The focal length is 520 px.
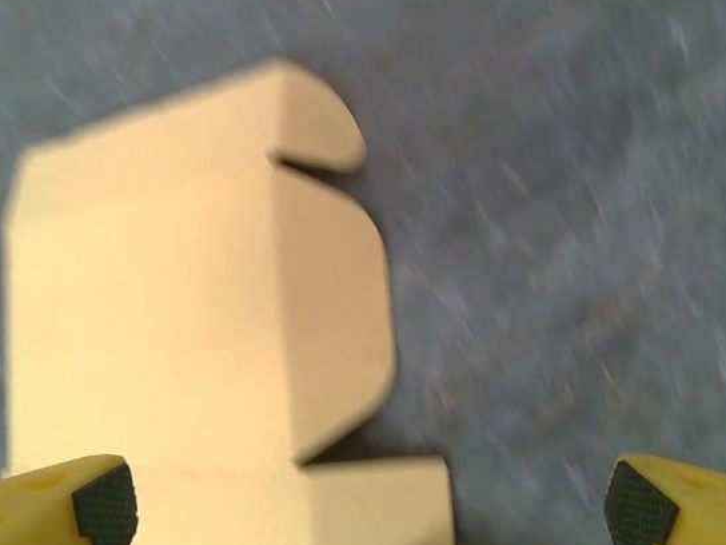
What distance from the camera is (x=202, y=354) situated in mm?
182

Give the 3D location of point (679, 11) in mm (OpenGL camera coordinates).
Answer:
(96, 79, -157)

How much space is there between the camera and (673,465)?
0.082 metres

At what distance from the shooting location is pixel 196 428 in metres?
0.180

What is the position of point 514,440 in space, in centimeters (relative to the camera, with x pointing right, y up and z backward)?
(4.8, -5.3, -16.3)

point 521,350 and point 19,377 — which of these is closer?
point 521,350

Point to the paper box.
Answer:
(203, 327)

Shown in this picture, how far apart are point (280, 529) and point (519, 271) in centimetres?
11.2

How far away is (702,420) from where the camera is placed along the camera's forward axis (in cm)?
14.3

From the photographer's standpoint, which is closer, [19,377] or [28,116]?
[19,377]

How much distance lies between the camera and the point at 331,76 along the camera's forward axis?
20.5 cm

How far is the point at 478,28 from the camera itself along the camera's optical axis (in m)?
0.183

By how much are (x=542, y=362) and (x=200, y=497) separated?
0.123 m

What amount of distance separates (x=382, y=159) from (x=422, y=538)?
0.130 meters

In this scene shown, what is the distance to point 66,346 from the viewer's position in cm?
21.0

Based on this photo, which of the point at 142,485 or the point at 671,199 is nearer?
the point at 671,199

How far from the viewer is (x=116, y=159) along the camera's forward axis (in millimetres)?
214

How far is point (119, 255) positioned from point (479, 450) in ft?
0.497
